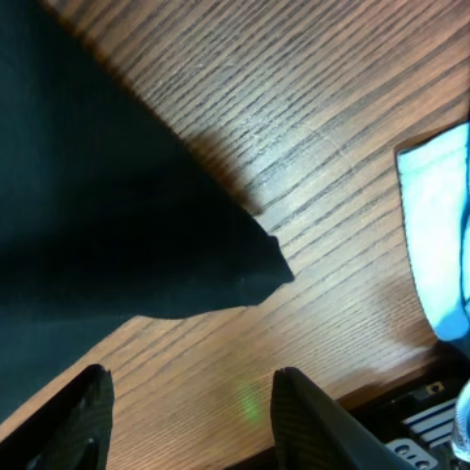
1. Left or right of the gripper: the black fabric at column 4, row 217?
Left
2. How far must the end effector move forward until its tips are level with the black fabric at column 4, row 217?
Approx. 5.9 centimetres
